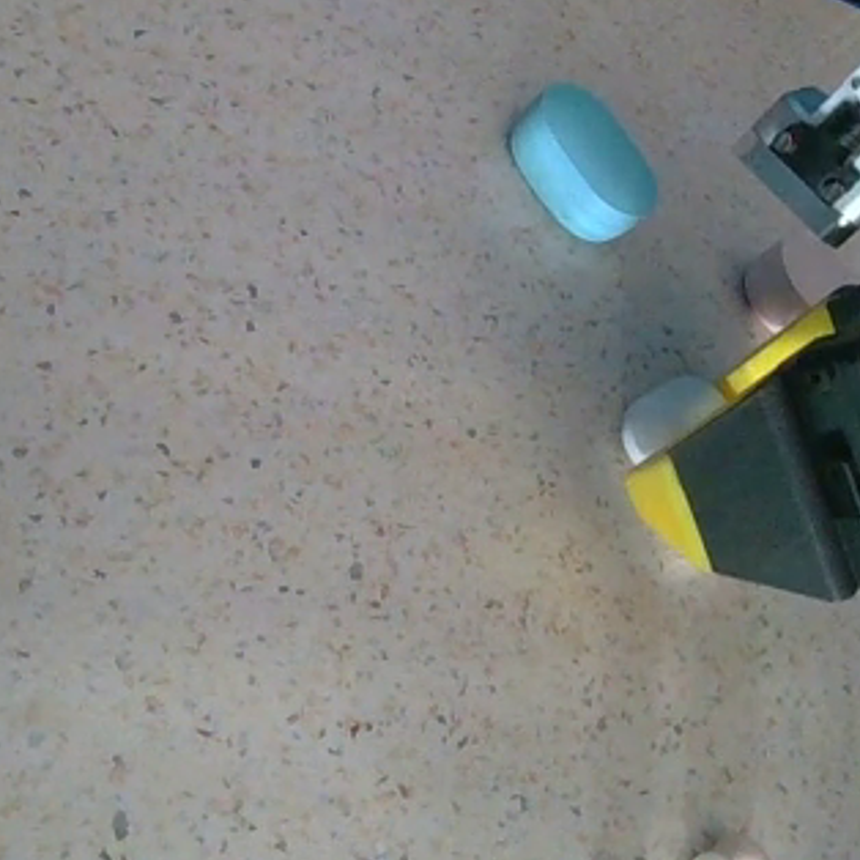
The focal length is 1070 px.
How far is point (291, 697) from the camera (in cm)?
25.8
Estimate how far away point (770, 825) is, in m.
0.313
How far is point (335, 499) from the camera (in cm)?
29.0
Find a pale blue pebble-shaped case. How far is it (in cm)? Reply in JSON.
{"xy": [584, 162], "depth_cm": 37.7}
